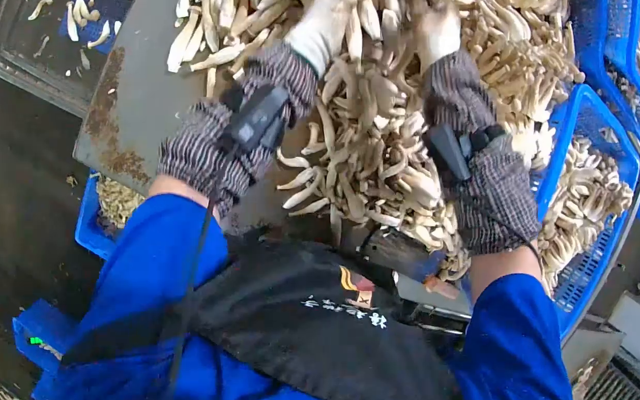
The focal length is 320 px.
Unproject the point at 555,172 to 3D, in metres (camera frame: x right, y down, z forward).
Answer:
(0.442, -0.034, 0.472)

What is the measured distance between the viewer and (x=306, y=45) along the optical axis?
345mm

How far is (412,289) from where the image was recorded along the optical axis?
0.687 meters

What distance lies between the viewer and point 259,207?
57.4 centimetres

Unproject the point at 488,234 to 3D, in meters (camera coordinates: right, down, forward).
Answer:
(0.195, 0.045, 0.330)

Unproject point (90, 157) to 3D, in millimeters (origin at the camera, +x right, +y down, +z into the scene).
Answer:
(-438, -67, 487)

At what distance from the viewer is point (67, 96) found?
58.6 cm

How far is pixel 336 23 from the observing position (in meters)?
0.340

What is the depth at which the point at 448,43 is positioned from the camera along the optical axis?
13.67 inches

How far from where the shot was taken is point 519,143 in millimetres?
492

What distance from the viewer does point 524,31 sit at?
399 mm

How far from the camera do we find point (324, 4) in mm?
330
